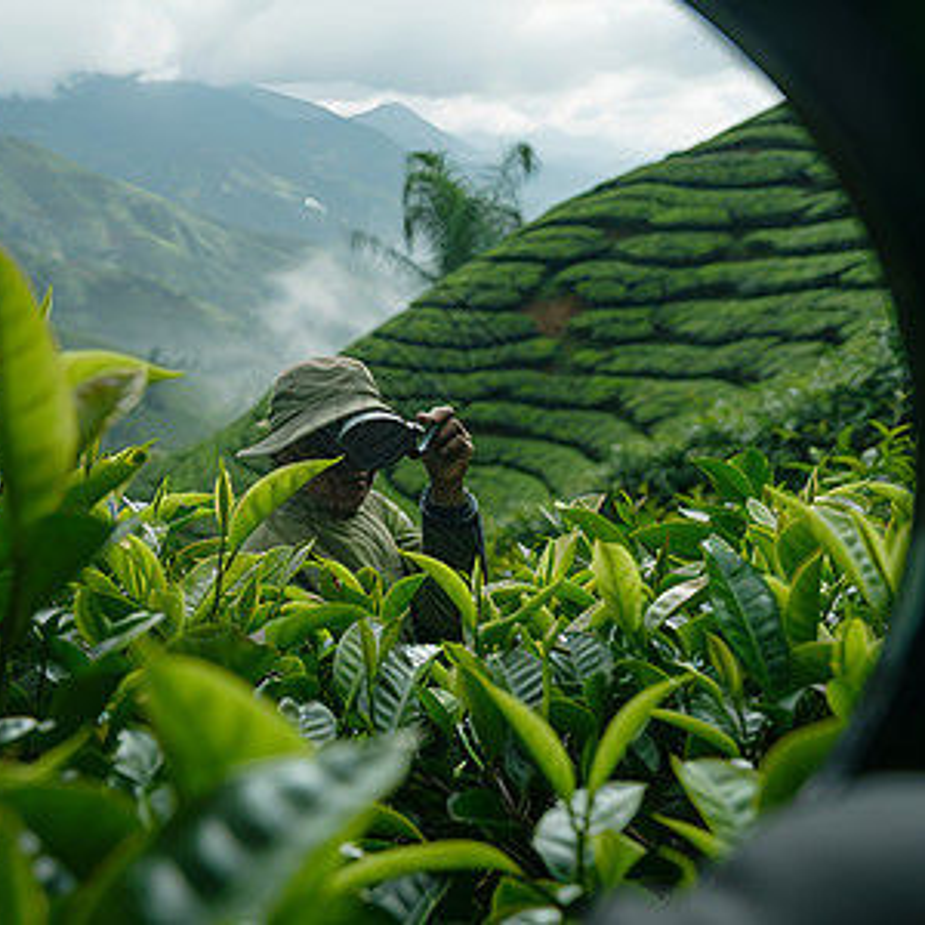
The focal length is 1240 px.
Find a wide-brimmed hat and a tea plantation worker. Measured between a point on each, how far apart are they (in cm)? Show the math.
Wide-brimmed hat: at (316, 402), depth ≈ 251.1 cm
Tea plantation worker: at (349, 494), depth ≈ 248.6 cm
Gap in the image plane ≈ 19.9 cm
Depth gap = 251.1 - 248.6 = 2.5 cm
Total distance = √(gap in the image plane² + depth gap²) = √(19.9² + 2.5²) = 20.1 cm
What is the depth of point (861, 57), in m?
0.913
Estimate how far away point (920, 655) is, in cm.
92.4
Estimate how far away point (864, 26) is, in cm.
90.8
